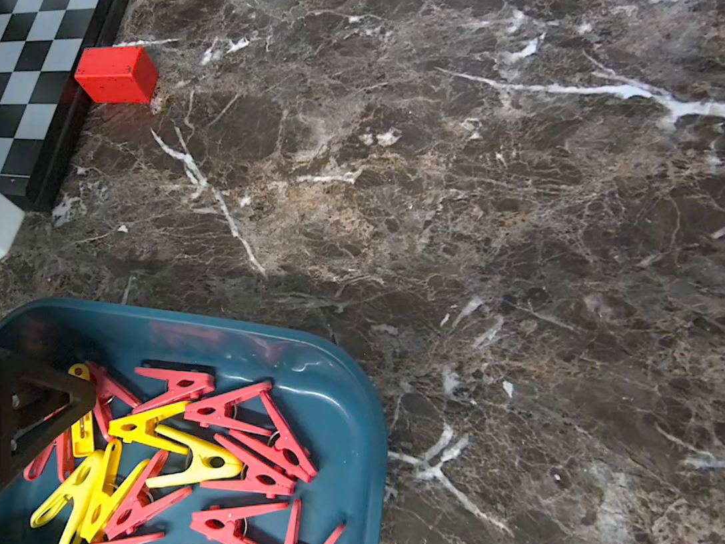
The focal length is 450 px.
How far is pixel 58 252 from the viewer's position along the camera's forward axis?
0.327 metres

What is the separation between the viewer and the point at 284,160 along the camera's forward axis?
339mm

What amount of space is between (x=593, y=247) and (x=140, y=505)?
305 millimetres

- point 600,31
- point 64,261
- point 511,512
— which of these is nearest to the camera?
point 511,512

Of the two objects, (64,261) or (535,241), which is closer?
(535,241)

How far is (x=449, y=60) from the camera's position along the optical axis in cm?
35.8

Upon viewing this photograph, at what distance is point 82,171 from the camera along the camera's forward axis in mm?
355

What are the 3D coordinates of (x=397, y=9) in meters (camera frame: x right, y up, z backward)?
(0.022, 0.187, -0.381)

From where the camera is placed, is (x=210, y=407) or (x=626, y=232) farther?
(x=626, y=232)

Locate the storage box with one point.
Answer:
(346, 398)

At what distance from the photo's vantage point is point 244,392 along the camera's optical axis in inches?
10.32

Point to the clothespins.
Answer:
[202,460]

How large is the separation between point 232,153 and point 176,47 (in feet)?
0.419

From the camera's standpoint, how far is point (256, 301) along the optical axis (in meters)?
0.299

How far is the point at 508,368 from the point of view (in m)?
0.271

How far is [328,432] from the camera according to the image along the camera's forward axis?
261mm

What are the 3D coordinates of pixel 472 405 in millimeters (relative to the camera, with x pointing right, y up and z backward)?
(60, -72, -264)

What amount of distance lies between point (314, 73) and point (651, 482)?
32.6 cm

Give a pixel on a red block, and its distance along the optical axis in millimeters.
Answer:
(115, 73), 351 millimeters

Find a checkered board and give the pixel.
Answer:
(22, 71)

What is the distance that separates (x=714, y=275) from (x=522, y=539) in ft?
0.555
